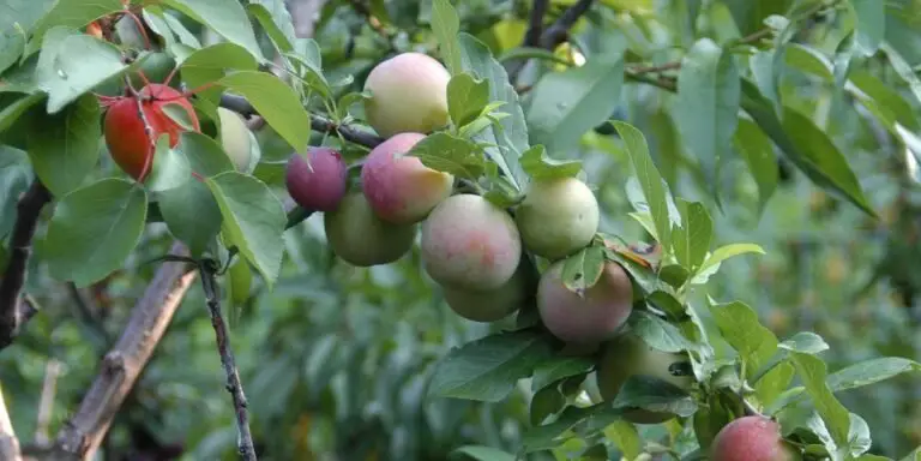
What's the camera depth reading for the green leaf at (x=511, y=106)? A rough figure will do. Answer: 0.77 m
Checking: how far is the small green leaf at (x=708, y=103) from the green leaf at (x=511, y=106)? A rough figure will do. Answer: 0.17 m
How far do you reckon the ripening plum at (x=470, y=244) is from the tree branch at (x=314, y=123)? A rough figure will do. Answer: 0.09 m
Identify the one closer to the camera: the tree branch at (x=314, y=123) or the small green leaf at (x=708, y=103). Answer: the tree branch
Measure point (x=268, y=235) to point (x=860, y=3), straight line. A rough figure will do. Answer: 0.37 m
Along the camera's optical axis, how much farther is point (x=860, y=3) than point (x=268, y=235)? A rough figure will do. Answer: 0.22 m
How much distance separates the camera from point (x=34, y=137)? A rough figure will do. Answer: 0.67 m
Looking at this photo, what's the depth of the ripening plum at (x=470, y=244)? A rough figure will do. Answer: 0.70 m
